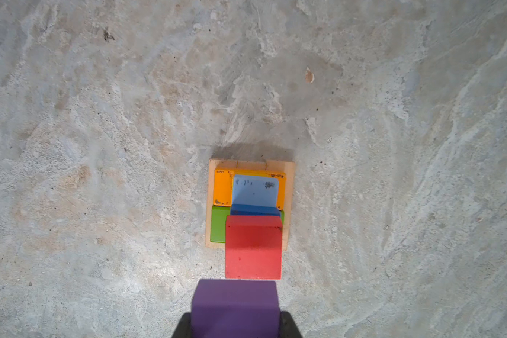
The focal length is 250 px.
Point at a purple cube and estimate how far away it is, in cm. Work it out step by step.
Pixel: (234, 307)
Edges: (191, 328), (278, 330)
Size in pixels = sqrt((278 - 191)^2 + (330 - 328)^2) = 87 px
Actual size ≈ 2.9 cm
Distance from the camera = focal length * actual size / size in pixels = 250 * 2.9 / 87 = 8.3 cm
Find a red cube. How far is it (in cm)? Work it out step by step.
Pixel: (254, 233)
Edges: (225, 246), (281, 247)
Size in pixels = sqrt((281 - 225)^2 + (247 - 246)^2) = 56 px
Actual size ≈ 3.0 cm
Distance from the camera = focal length * actual size / size in pixels = 250 * 3.0 / 56 = 13.4 cm
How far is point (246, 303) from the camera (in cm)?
8.4
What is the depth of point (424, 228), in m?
0.236
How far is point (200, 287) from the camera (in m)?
0.092
